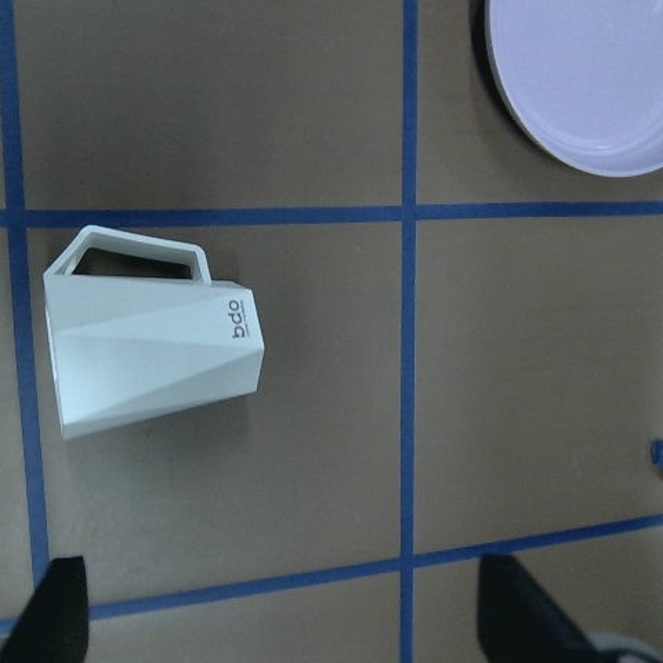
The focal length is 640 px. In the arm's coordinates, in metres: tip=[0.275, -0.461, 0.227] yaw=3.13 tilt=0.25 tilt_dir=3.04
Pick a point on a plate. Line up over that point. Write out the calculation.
Plate: pixel (583, 68)
Where the gripper would land: (176, 405)
Gap right in the image ≈ 0.285 m
Gap up in the image ≈ 0.197 m
Image right, in the arm's axes = (cos(yaw), sin(yaw)) = (cos(3.13), sin(3.13)) = (-1.000, 0.012)
Image up, in the arm's axes = (-sin(yaw), cos(yaw)) = (-0.012, -1.000)
Move = gap right × image right + gap up × image up = 0.285 × (-1.000, 0.012) + 0.197 × (-0.012, -1.000) = (-0.287, -0.194) m
Target = tip + move = (0.275, -0.461) + (-0.287, -0.194) = (-0.012, -0.655) m
Distance to move = √((-0.287)² + (-0.194)²) = 0.346 m
Lined up to begin with (within 0.02 m)? 0.346 ≥ 0.02, so no
